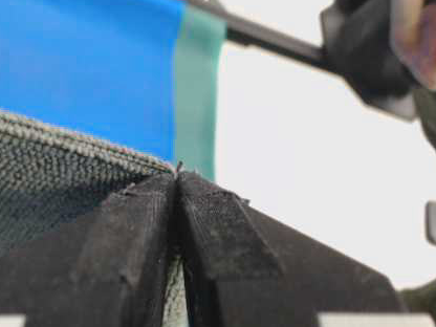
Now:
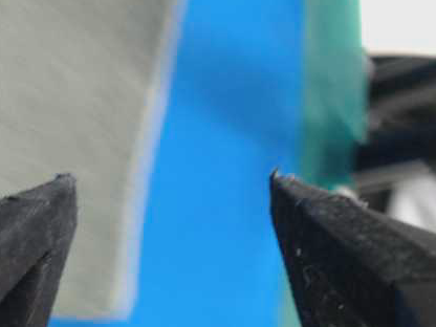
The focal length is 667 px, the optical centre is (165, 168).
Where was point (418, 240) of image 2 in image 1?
on the gripper
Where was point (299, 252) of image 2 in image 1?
on the gripper
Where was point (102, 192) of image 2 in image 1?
out of view
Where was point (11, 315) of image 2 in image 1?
on the gripper
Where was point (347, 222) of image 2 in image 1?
on the gripper
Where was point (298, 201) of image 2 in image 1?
on the gripper
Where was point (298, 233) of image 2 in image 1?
on the gripper
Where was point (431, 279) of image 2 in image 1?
on the gripper
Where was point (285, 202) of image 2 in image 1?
on the gripper
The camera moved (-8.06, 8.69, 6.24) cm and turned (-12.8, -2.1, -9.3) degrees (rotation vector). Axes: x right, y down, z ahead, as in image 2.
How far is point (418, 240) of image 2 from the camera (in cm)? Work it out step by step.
In image 1: it moves with the camera, so can't triangulate
Estimated depth ≈ 9.7 cm
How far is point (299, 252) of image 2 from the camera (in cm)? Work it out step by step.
In image 1: it moves with the camera, so can't triangulate
Estimated depth ≈ 13.0 cm
